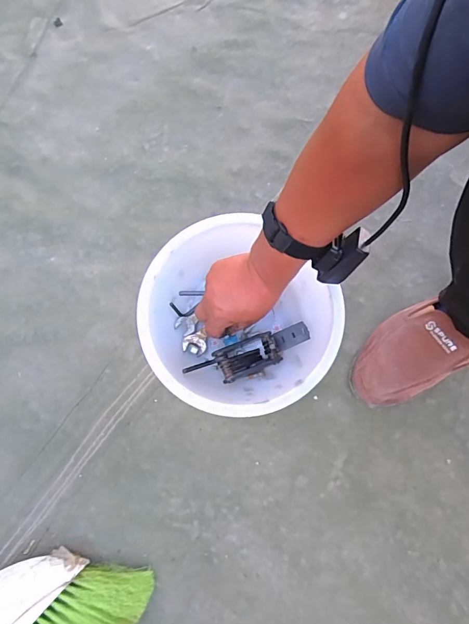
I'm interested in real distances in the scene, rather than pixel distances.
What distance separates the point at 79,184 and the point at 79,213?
0.170 feet

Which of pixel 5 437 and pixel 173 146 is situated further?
pixel 173 146

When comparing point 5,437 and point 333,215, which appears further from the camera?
point 5,437

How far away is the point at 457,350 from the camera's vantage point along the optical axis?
46.5 cm

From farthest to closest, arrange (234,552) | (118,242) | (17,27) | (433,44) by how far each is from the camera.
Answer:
(17,27), (118,242), (234,552), (433,44)

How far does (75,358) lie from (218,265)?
240 mm

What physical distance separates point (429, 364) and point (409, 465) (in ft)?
0.452

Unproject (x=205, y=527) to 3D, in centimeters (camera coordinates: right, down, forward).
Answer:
(-3.6, 27.1, 48.9)

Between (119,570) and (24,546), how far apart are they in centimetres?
12.8

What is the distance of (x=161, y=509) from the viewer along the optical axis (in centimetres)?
49.2

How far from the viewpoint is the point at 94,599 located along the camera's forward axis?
441mm

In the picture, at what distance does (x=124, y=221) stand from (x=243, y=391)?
30.7 centimetres

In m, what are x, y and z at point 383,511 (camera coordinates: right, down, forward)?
(0.187, 0.250, 0.488)

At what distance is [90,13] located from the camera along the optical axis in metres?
0.686

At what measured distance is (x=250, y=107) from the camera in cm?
63.6

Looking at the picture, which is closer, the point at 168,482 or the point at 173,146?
the point at 168,482

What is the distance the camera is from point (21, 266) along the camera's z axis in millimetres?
572

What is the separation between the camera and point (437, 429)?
514mm

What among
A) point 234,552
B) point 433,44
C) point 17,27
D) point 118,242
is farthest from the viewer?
point 17,27

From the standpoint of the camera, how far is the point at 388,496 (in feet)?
1.613

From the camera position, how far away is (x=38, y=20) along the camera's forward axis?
0.678 m

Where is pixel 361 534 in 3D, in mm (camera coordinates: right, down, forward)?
(158, 278, 484)

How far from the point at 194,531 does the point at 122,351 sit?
0.821 ft
